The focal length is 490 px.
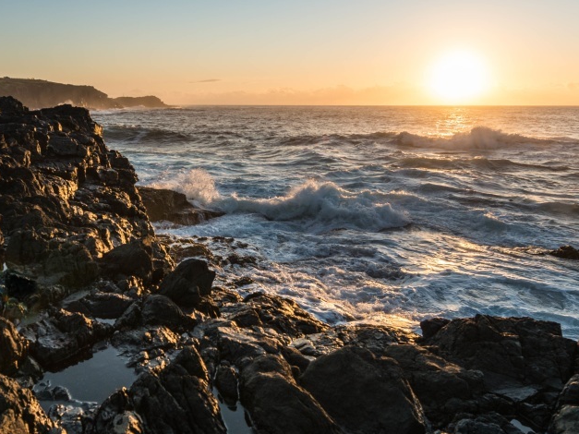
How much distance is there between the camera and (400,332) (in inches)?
362

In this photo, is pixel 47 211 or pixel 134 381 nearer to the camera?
pixel 134 381

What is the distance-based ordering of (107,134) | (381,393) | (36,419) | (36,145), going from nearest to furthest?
(36,419) < (381,393) < (36,145) < (107,134)

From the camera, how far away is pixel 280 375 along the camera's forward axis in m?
6.54

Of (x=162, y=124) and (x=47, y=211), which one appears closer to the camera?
(x=47, y=211)

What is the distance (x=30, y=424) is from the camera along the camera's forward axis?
5332 mm

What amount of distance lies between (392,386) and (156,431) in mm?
3044

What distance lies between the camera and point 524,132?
62146mm

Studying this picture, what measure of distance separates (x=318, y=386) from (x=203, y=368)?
1.59 meters

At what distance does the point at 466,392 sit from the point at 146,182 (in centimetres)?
2285

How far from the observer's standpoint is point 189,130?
6330 centimetres

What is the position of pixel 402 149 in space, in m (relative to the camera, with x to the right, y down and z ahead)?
(10.26, -6.19, 44.70)

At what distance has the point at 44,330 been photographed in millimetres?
7842

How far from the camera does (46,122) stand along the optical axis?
2187cm

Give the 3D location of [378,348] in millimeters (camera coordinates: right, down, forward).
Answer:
(1511, 2234, 8416)

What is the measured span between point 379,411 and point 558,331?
4.31 m

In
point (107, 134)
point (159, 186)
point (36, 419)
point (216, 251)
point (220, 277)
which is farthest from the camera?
point (107, 134)

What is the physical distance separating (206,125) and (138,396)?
242 feet

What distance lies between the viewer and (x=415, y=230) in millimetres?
19032

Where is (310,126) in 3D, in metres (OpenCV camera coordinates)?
(3.22, -13.55, 74.07)

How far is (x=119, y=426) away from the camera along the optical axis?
5597 mm

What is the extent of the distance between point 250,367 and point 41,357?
10.1ft

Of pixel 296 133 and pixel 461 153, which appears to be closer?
pixel 461 153
